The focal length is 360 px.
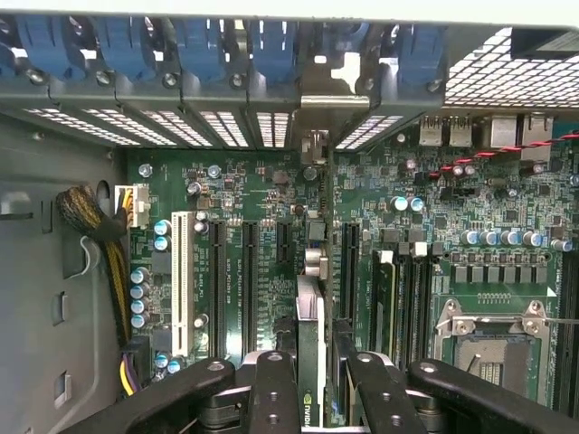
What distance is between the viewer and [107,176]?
0.660 ft

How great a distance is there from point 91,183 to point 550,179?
0.895ft

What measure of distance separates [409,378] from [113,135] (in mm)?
162

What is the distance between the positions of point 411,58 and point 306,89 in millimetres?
32

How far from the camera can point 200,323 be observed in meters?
0.210

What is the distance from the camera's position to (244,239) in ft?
0.705

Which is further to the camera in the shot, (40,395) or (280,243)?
(280,243)

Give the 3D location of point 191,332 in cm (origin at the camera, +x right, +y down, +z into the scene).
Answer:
(-5.8, 6.7, 21.3)

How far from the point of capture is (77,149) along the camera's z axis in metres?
0.171

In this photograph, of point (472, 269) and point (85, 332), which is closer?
point (85, 332)

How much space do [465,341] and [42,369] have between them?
0.231 m

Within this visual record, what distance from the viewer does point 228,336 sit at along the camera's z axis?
22.1cm

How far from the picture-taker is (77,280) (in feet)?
0.575

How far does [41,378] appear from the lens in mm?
150

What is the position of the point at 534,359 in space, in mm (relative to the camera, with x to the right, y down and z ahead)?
(160, 90, 229)

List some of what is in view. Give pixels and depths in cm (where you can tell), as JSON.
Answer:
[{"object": "motherboard", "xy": [262, 193], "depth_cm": 21.9}, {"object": "gpu", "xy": [310, 316]}]

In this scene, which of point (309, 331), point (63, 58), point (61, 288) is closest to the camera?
point (63, 58)

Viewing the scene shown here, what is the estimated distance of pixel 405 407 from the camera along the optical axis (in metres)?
0.078
